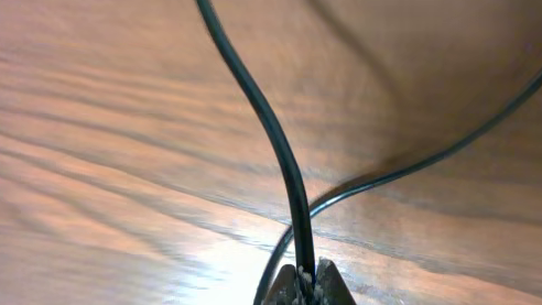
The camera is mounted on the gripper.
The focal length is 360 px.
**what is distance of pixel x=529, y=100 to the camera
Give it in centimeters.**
14.1 cm

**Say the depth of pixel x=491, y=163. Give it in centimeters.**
14.4 cm

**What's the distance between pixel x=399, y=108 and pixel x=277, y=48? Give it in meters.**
0.063 m

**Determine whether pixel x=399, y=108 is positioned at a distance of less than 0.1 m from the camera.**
no

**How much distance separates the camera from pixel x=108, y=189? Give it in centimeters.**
19.1 cm

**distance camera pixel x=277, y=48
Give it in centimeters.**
17.1 cm

